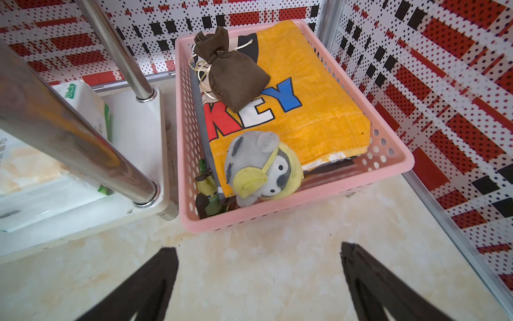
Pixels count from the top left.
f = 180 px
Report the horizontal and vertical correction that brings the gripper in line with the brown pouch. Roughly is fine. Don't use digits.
left three centimetres; up seven centimetres

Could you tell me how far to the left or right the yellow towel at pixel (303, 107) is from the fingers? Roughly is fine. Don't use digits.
right six centimetres

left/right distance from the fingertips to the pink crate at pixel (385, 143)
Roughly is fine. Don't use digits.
right sixteen centimetres

